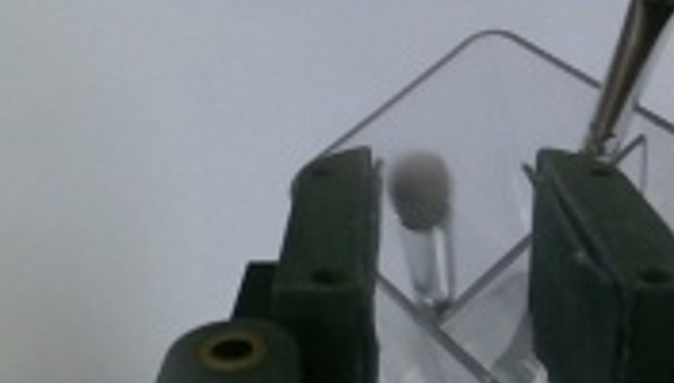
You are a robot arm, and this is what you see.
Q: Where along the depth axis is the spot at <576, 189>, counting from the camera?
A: approximately 3.6in
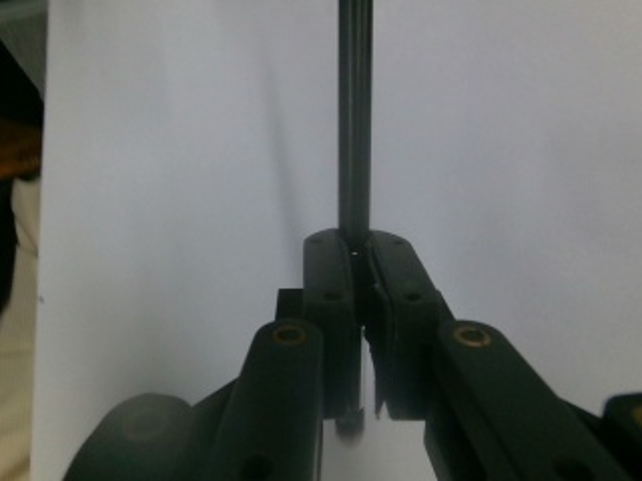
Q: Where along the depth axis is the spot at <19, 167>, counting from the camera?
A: approximately 13.1in
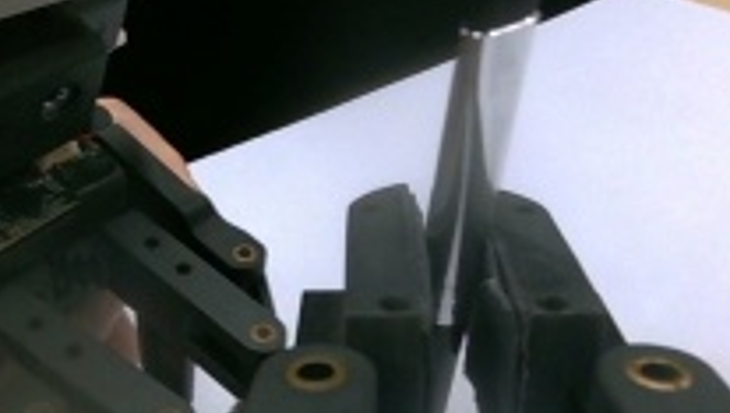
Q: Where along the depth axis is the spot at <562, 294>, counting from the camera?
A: approximately 3.1in
